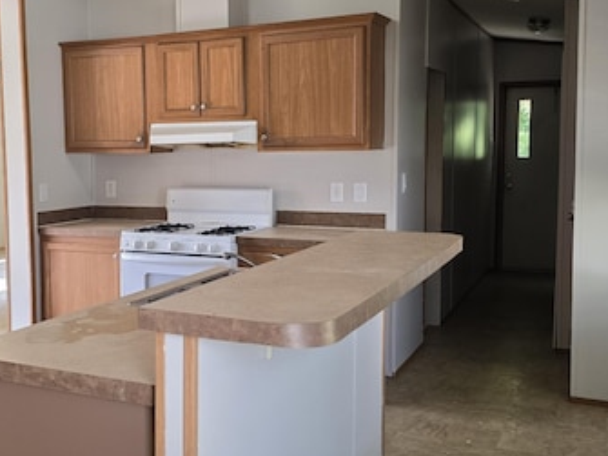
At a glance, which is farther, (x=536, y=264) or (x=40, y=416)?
(x=536, y=264)

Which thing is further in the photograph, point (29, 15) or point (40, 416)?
point (29, 15)

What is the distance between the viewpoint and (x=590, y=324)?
177 inches

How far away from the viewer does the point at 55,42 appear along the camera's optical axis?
16.0ft

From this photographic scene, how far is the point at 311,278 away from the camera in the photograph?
79.4 inches

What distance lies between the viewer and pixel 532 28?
7134mm

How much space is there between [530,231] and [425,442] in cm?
548

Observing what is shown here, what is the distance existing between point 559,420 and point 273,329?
128 inches

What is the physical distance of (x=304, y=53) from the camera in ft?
14.7

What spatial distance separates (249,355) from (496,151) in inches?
295

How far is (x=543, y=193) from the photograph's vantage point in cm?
895

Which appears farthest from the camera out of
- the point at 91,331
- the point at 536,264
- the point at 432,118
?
the point at 536,264

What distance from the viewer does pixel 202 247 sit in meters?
4.36

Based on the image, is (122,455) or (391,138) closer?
(122,455)

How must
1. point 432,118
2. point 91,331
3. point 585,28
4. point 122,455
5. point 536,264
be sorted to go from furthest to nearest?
point 536,264
point 432,118
point 585,28
point 91,331
point 122,455

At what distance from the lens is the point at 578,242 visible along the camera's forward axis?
444cm

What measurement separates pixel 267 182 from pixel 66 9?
172 cm

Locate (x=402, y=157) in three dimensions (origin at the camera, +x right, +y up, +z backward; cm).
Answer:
(58, 43, -484)

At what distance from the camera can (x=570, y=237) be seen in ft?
18.2

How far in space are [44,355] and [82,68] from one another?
339 cm

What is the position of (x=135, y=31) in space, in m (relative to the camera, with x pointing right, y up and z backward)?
(-1.11, 1.29, -5.06)

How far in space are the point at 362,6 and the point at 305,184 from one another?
3.63 feet

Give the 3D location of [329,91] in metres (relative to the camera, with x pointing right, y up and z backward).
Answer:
(0.14, 0.76, -4.44)
